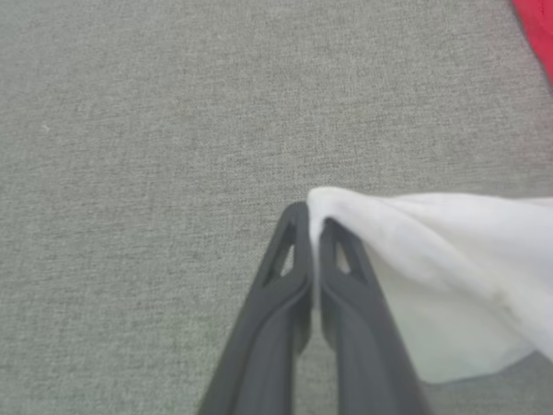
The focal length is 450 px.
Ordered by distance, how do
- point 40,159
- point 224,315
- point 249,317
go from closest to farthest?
1. point 249,317
2. point 224,315
3. point 40,159

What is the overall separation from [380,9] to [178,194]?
13.4 cm

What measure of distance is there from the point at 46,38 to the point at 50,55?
20 millimetres

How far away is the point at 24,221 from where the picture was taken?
20.1 centimetres

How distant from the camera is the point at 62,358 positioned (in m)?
0.167

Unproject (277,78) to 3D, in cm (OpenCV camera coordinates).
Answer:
(0.1, -6.0, 20.6)

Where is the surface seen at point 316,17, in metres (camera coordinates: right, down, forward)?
(0.021, -0.098, 0.224)

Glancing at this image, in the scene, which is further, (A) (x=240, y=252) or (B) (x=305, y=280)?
(A) (x=240, y=252)

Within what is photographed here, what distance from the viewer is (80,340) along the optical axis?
6.63 inches

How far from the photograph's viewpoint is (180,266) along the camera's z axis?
172mm

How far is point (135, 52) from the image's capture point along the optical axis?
0.242 metres

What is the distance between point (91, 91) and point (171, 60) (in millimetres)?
42

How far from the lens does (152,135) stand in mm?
207

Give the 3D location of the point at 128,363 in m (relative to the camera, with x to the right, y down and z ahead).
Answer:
(-0.049, 0.052, 0.161)

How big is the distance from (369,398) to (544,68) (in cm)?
17.2

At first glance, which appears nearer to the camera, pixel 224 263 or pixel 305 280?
pixel 305 280

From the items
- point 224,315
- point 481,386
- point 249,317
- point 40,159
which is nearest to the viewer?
point 249,317

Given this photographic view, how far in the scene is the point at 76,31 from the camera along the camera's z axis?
26.9 centimetres

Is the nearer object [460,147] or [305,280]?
[305,280]

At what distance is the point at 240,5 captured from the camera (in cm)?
24.4

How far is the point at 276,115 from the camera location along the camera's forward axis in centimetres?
19.5

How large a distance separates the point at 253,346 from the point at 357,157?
11.8 cm

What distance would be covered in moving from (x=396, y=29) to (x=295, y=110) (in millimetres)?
66
